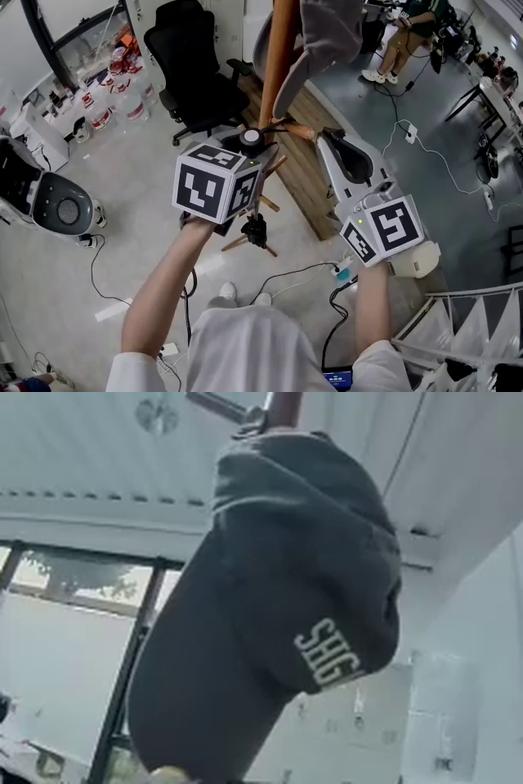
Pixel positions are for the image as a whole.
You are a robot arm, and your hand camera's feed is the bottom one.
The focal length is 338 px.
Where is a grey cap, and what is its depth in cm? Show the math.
Location: (266, 605)
Opposite edges: (180, 579), (386, 663)
Size in pixels = sqrt((386 - 180)^2 + (663 - 579)^2) = 222 px
Physical size: about 12.2 cm
Depth = focal length * physical size / size in pixels = 338 * 12.2 / 222 = 18.6 cm
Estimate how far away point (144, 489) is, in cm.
261.3
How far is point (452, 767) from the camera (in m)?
1.47
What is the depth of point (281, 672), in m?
0.18
